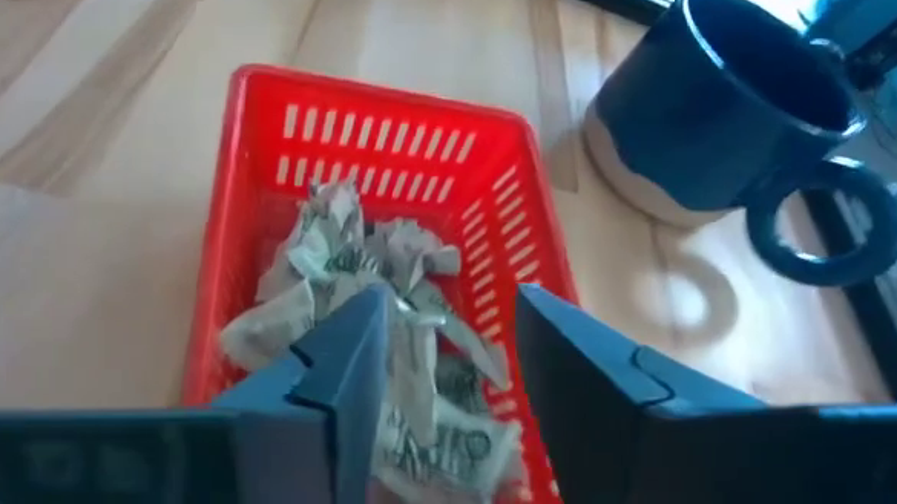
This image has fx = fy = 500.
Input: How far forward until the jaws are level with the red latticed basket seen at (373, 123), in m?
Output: 0.096 m.
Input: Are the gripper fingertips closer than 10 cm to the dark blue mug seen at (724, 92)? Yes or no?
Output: No.
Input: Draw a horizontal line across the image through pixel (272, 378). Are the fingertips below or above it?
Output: Above.
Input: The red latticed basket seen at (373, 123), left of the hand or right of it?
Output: Left.
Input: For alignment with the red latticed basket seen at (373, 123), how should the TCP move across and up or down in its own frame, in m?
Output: Left: 0.026 m, then up: 0.025 m.
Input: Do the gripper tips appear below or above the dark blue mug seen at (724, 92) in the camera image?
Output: Below.
